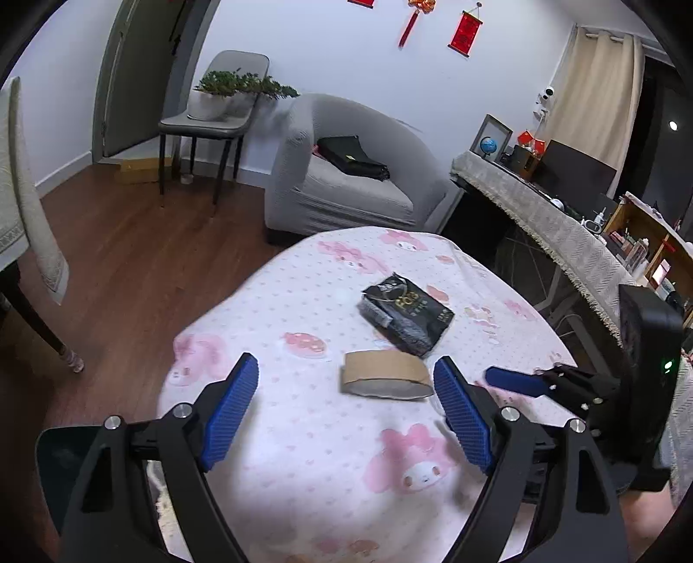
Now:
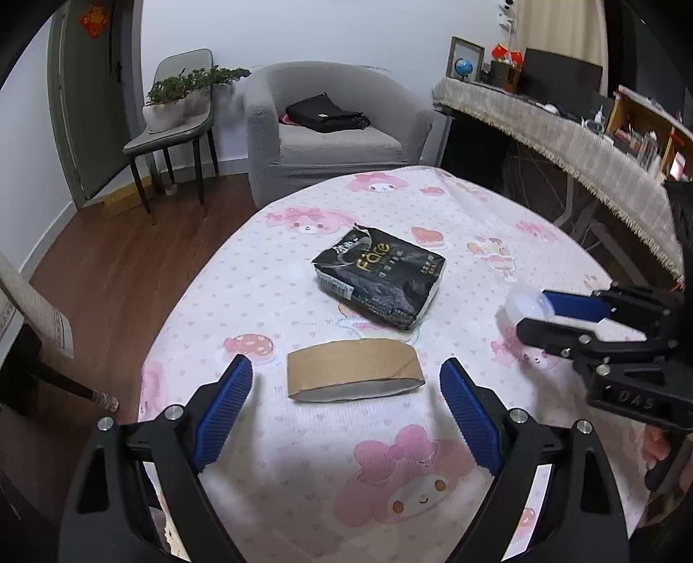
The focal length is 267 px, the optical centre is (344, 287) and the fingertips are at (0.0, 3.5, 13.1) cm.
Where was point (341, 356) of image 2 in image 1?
[389, 361]
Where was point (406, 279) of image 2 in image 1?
[428, 321]
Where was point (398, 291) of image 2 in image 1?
[422, 328]
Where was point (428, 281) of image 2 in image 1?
[441, 326]
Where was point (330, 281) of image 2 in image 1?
[374, 309]
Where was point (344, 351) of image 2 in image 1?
[390, 358]
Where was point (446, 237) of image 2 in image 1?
[450, 299]
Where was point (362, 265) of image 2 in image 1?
[400, 304]
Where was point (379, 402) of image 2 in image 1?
[399, 403]
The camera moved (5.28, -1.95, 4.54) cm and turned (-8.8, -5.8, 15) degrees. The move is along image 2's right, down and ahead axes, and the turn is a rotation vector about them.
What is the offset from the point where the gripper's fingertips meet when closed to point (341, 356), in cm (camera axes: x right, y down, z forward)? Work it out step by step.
Same point in image 1: (389, 361)
Lens distortion: small
With the camera's turn undone = (389, 361) rotated by (8.8, 5.8, -15) degrees = (428, 303)
Parallax in x = 428 - 341 = 87 px
Pixels from centre = 428 - 344 = 84 px
Depth = (focal length * move right - pixels from centre * move ahead) / parallax = (267 * 5.28 - 84 * 4.54) / 87 = (1409.76 - 381.36) / 87 = 1028.4 / 87 = 11.8 cm
Right of the camera = (x - centre x) * depth / focal length = (341 - 344) * 11.8 / 267 = -0.1 cm
Down from the camera = (y - centre y) * depth / focal length = (356 - 287) * 11.8 / 267 = 3.0 cm
From the fingertips = (right, down, depth) - fingertips = (-0.1, 3.0, 11.8) - (0.0, 3.5, 13.1) = (-0.1, -0.5, -1.3) cm
Would closing now pinch that exact spot? yes
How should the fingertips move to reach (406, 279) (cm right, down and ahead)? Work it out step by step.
Same point in image 1: (428, 321)
Lens distortion: too large to triangulate
Depth: about 15.4 cm
Right of the camera = (x - centre x) * depth / focal length = (406 - 344) * 15.4 / 267 = 3.6 cm
Down from the camera = (y - centre y) * depth / focal length = (279 - 287) * 15.4 / 267 = -0.5 cm
From the fingertips = (right, down, depth) - fingertips = (3.6, -0.5, 15.4) - (0.0, 3.5, 13.1) = (3.6, -4.0, 2.3) cm
Would closing now pinch that exact spot? no
